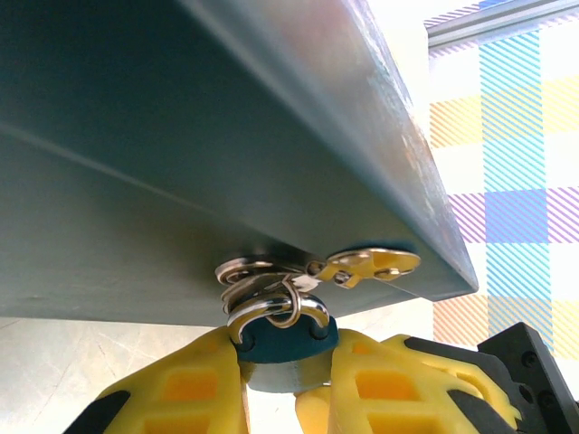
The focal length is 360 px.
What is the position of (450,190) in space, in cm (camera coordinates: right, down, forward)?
(30.1, -5.1, 64.2)

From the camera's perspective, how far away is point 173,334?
148 mm

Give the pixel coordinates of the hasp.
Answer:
(363, 265)

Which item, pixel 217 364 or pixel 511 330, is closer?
pixel 217 364

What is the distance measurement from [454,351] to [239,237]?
10.5 cm

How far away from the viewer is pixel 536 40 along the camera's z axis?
1.915 ft

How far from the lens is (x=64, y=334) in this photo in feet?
0.370

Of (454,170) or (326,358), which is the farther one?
(454,170)

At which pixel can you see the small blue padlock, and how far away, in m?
[288,348], 0.078 m

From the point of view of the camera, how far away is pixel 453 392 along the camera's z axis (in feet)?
0.203

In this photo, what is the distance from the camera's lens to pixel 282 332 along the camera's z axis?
81 millimetres

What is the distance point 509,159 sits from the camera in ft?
1.953

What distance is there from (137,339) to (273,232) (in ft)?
0.341

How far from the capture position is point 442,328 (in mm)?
631

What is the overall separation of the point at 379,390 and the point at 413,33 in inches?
22.78

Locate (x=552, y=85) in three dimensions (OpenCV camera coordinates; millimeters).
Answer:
(434, -215, 569)

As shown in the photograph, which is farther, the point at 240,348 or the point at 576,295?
the point at 576,295

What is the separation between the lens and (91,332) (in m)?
0.120

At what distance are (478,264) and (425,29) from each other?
41.9 cm
